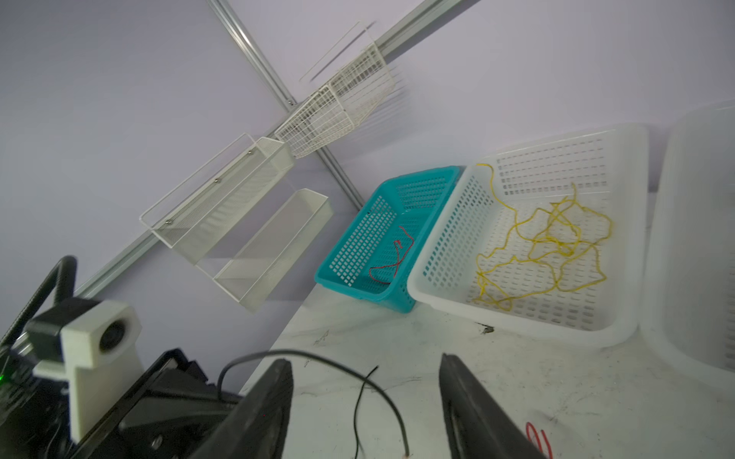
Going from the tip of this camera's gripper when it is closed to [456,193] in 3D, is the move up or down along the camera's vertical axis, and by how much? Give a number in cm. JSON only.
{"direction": "up", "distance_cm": 10.3}

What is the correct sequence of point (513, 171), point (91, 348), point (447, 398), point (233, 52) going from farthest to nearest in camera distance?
point (233, 52) → point (513, 171) → point (91, 348) → point (447, 398)

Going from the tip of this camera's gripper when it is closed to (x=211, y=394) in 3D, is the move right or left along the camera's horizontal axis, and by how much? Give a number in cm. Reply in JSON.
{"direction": "left", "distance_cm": 11.3}

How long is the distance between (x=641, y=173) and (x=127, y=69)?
0.928 m

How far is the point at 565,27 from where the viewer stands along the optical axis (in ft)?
1.160

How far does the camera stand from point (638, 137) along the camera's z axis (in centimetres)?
35.3

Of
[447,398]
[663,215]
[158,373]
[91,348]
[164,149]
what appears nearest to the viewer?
[447,398]

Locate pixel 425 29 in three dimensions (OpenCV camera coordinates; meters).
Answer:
(0.110, -0.316, 0.451)

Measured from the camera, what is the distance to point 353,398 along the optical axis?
455 mm

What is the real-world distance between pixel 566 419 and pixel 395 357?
246 millimetres

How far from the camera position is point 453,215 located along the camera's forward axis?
1.623ft

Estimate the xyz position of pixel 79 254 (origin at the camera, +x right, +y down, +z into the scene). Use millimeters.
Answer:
(-572, 61, 519)

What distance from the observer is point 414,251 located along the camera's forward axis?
1.536ft

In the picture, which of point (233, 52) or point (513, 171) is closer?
point (513, 171)

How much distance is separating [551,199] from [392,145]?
37.4 cm

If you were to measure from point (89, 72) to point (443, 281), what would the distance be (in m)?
0.806

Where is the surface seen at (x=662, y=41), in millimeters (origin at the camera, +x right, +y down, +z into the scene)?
(368, -208, 315)

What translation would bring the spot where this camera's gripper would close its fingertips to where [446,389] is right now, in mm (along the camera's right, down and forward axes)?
(29, 2, -8)

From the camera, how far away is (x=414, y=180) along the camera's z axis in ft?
2.237

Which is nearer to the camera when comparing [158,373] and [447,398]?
[447,398]

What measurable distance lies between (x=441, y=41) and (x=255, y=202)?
0.494 m

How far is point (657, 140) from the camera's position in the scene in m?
0.380

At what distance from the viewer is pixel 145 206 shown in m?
0.583

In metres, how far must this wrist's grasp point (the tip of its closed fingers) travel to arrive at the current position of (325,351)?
0.534

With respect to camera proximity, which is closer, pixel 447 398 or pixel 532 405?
pixel 447 398

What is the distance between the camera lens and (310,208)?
80.3 centimetres

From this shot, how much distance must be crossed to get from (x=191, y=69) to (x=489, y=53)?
677 mm
